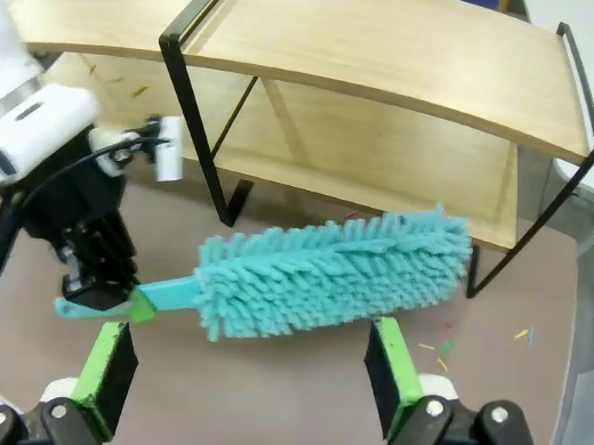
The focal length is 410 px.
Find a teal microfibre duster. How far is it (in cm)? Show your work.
Position in the image: (278, 281)
Opposite edges: (300, 229), (312, 328)
Size in the image = √((312 − 300)² + (328 − 229)²) = 100 px
True size ≈ 9.5 cm
Distance = focal length × true size / size in the image = 410 × 9.5 / 100 = 39.0 cm
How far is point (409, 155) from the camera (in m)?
0.49
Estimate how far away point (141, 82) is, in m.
0.63
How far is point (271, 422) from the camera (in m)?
0.51
